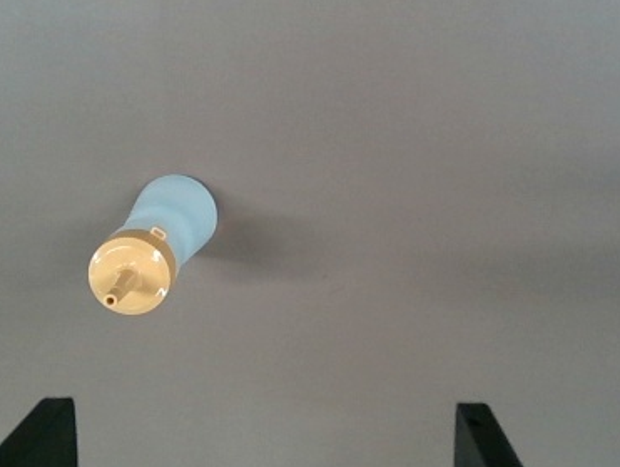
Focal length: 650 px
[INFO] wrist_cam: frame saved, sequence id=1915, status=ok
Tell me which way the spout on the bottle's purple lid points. The lid is actually yellow-orange, not purple, and its spout points toward the camera and slightly down to the left.
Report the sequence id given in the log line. 1915
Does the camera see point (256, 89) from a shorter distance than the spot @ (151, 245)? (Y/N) N
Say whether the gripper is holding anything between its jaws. No, there is nothing held between the gripper's jaws.
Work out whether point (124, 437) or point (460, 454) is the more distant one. point (124, 437)
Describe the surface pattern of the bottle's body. The bottle's body looks plain, with no visible pattern or printing.
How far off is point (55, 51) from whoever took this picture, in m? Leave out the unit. 0.532
